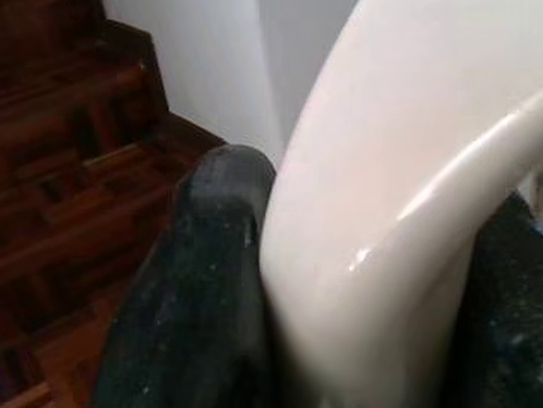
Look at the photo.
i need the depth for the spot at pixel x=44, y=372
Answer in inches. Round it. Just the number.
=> 38
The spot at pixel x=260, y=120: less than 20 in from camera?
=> No
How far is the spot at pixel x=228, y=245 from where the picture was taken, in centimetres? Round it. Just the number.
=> 6
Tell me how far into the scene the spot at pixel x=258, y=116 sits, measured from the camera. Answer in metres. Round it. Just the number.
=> 0.91
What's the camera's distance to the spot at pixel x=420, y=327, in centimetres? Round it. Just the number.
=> 6
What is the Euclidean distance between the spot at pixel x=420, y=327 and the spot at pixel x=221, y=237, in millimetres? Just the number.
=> 22
